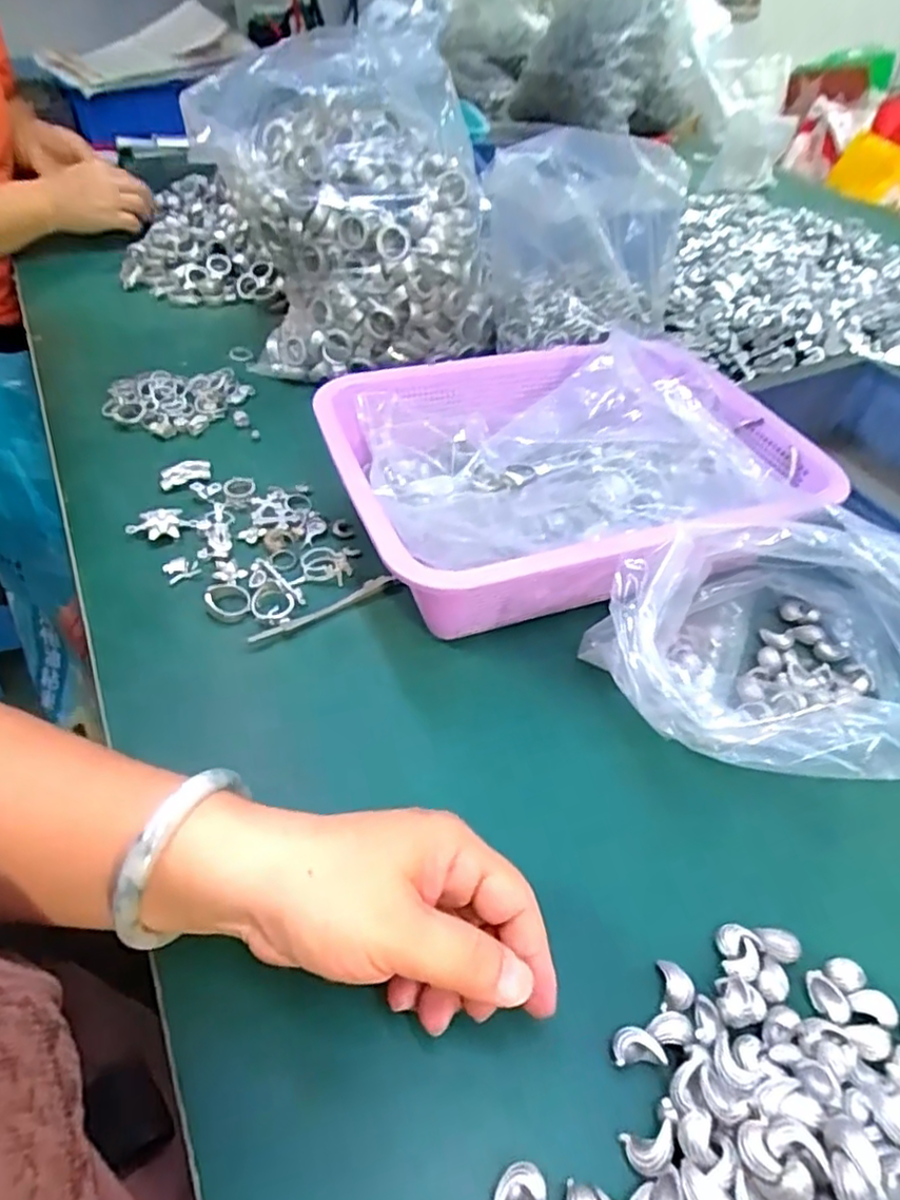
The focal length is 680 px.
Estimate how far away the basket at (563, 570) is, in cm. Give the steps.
Endpoints: (378, 560), (818, 446)
True size: about 31.1 cm
Size in the image = sqrt((818 - 378)^2 + (560 - 446)^2) = 455 px
Depth = focal length * true size / size in the image = 680 * 31.1 / 455 = 46.5 cm
